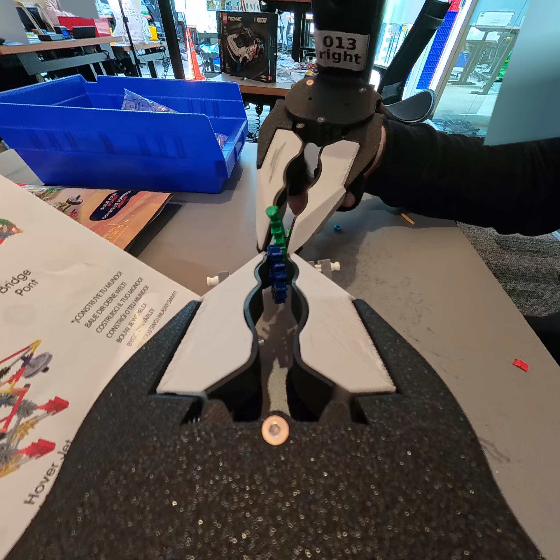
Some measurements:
[request] Who's farther from the camera here, the blue toothed connector at (277, 274) or the grey table at (409, 303)? Tell me briefly.
[reply] The grey table, by depth.
[request] how far away is the grey table at (409, 303) from the blue toothed connector at (277, 274)
(in mm) Tell me briefly.
[reply] That's roughly 156mm.
[request] Which of the green toothed connector at (275, 227) and the booklet at (121, 209) is at the greater distance from the camera? Tell me briefly.
[reply] The more distant is the booklet.
[request] If I'm looking through this camera, how far away is the blue bin at (121, 133)? (in mm) Tell me briefly.
[reply] Maybe 288mm.
